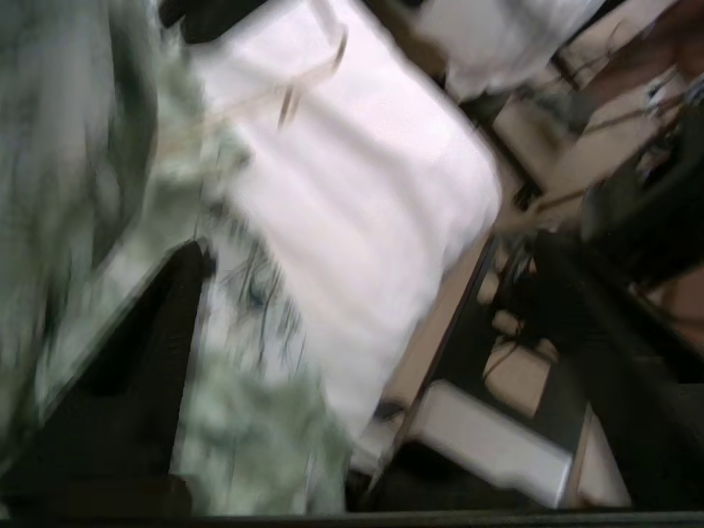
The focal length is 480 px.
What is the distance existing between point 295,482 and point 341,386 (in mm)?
91

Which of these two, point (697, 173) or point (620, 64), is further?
point (620, 64)

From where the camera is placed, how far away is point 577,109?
1.666m

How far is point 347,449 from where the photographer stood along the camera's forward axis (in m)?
0.403

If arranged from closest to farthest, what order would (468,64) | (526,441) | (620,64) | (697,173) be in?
(697,173) < (526,441) < (468,64) < (620,64)

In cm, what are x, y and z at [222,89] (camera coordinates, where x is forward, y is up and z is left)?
(42.8, 15.9, 11.8)

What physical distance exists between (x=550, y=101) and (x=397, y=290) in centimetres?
149.8

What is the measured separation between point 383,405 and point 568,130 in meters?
1.585

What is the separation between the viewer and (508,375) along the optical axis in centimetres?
47.2

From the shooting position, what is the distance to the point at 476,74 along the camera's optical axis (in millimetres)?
1080

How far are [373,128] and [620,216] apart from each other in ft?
0.789

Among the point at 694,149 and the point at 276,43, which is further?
the point at 276,43

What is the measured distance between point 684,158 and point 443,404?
26.6 cm

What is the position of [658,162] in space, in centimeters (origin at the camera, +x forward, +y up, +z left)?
(35.1, 7.3, -21.9)

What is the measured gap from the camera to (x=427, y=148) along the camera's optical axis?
1.671ft

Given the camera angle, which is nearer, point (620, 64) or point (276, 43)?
point (276, 43)

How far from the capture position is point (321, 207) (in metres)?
0.446

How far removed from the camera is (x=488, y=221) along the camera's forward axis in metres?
0.567

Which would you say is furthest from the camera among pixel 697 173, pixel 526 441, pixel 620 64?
pixel 620 64

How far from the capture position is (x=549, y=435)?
453 mm

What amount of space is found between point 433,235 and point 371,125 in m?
0.129

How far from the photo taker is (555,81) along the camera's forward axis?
1723 mm

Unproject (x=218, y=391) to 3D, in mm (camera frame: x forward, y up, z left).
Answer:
(351, -96, 101)
